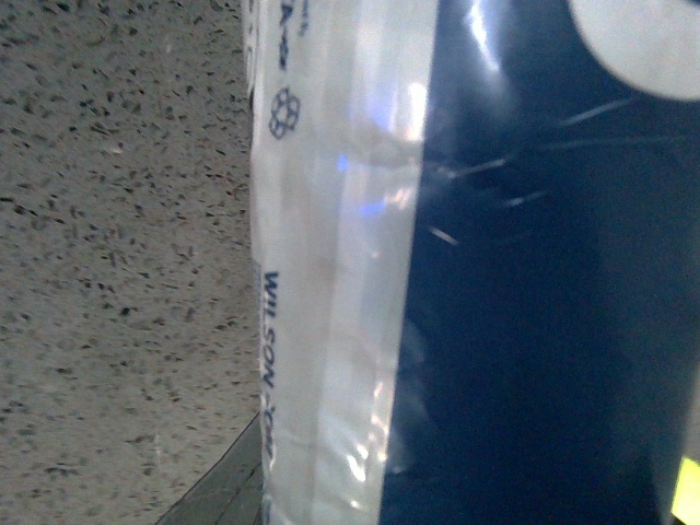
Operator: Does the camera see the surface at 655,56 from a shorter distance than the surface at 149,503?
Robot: Yep.
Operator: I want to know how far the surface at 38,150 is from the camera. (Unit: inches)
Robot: 4.2
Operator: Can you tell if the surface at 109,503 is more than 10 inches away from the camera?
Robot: Nope.
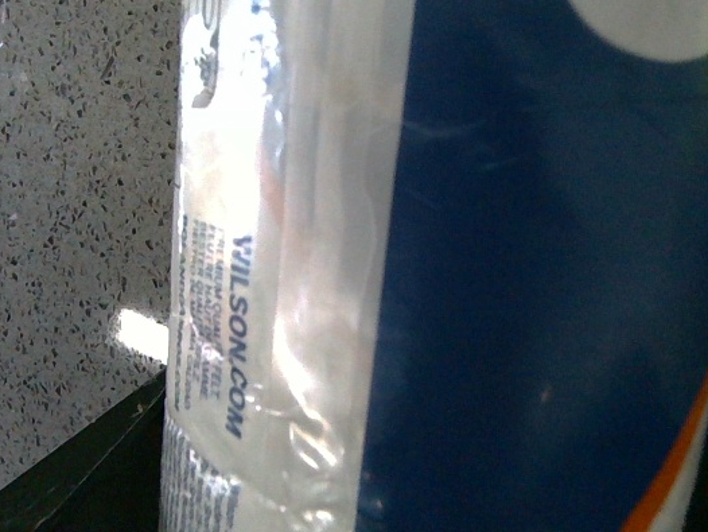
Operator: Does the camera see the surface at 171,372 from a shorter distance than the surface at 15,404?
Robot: Yep.
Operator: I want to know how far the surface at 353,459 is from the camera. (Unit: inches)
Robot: 2.4
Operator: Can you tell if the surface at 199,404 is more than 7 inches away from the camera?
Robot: Nope.
